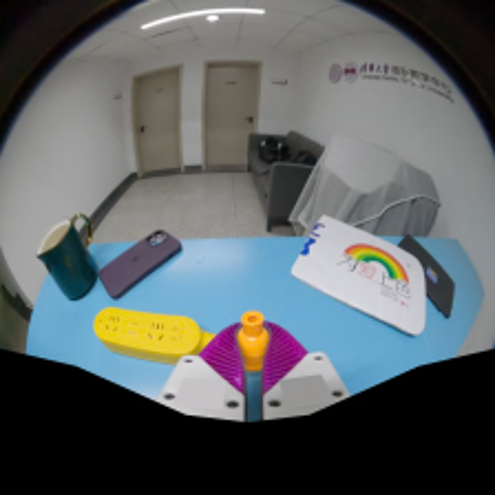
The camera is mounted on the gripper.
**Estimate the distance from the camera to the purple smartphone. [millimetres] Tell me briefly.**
280 mm.

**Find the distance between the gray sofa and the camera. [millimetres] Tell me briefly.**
Looks like 1548 mm.

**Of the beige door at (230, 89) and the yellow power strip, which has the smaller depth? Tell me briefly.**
Pretty sure it's the yellow power strip.

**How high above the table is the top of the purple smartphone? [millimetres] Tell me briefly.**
Its top is 16 mm up.

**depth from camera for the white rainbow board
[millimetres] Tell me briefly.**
The depth is 312 mm.

